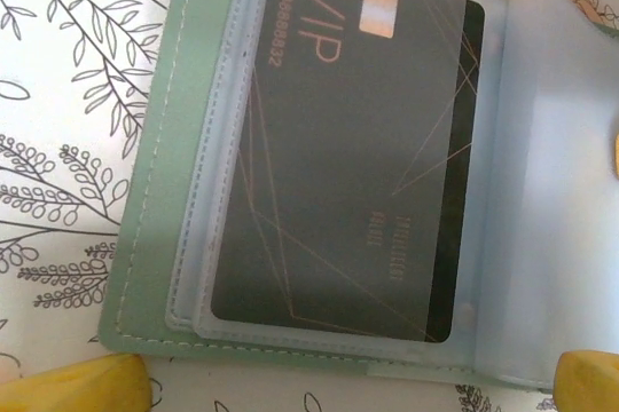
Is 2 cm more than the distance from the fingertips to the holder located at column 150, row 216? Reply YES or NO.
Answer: NO.
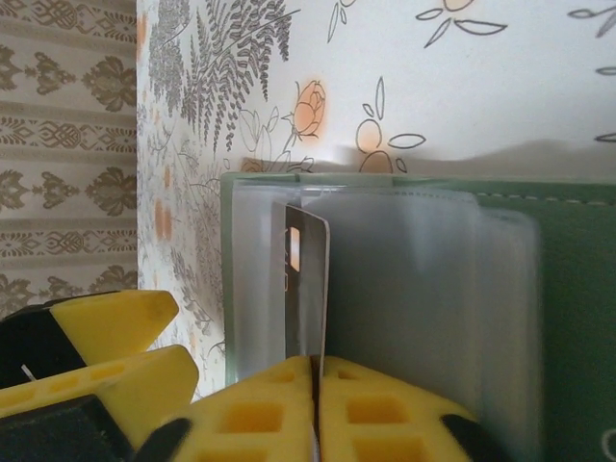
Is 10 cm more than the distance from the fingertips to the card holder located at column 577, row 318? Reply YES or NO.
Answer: YES.
